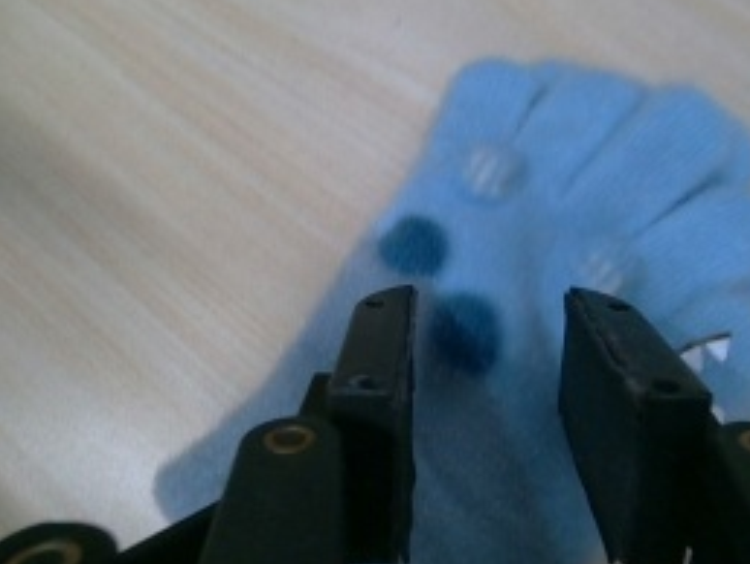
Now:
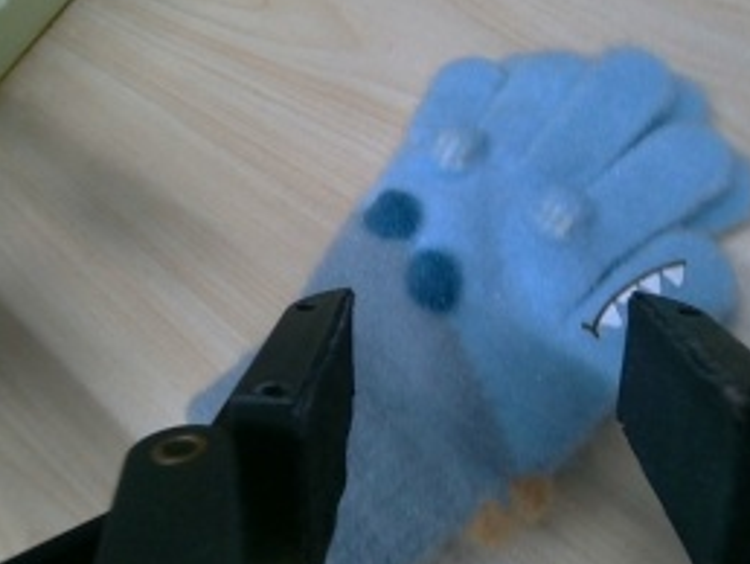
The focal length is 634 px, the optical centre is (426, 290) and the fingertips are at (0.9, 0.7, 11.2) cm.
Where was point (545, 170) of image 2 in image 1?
[592, 212]
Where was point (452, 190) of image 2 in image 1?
[485, 219]
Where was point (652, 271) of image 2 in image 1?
[696, 343]
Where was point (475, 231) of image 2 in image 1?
[514, 272]
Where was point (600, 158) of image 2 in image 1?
[651, 209]
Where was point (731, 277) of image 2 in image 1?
out of view
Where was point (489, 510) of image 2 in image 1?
out of view
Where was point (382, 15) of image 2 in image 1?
out of view
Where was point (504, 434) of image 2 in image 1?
[548, 530]
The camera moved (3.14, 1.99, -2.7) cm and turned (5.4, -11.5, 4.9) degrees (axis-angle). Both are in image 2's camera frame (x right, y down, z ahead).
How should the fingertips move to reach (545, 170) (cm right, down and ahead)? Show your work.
Same point in image 1: (592, 212)
Lens distortion: small
Corrected for the turn = (592, 212) rotated by (-5.4, 11.5, -4.9) degrees = (730, 248)
Disparity in x = 730 - 545 = 185 px
Pixels from centre = 730 - 426 = 304 px
Depth = (focal length × move right - pixels from centre × move ahead) / disparity = (634 × 3.14 - 304 × (-2.7)) / 185 = (1990.76 - (-820.8)) / 185 = 2811.56 / 185 = 15.2 cm
Right of the camera = (x - centre x) × depth / focal length = (545 - 426) × 15.2 / 634 = 2.9 cm
Down from the camera = (y - centre y) × depth / focal length = (170 - 290) × 15.2 / 634 = -2.9 cm
From the fingertips = (right, down, depth) - fingertips = (2.9, -2.9, 15.2) - (0.9, 0.7, 11.2) = (2.0, -3.6, 4.0) cm
Between the fingers? no
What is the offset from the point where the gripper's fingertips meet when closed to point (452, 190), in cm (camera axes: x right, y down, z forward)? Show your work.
Same point in image 1: (485, 219)
Lens distortion: small
Corrected for the turn = (485, 219) rotated by (-5.4, 11.5, -4.9) degrees = (613, 267)
Disparity in x = 613 - 452 = 161 px
Pixels from centre = 613 - 426 = 187 px
Depth = (focal length × move right - pixels from centre × move ahead) / disparity = (634 × 3.14 - 187 × (-2.7)) / 161 = (1990.76 - (-504.9)) / 161 = 2495.66 / 161 = 15.5 cm
Right of the camera = (x - centre x) × depth / focal length = (452 - 426) × 15.5 / 634 = 0.6 cm
Down from the camera = (y - centre y) × depth / focal length = (190 - 290) × 15.5 / 634 = -2.4 cm
From the fingertips = (right, down, depth) - fingertips = (0.6, -2.4, 15.5) - (0.9, 0.7, 11.2) = (-0.3, -3.1, 4.3) cm
Between the fingers? no
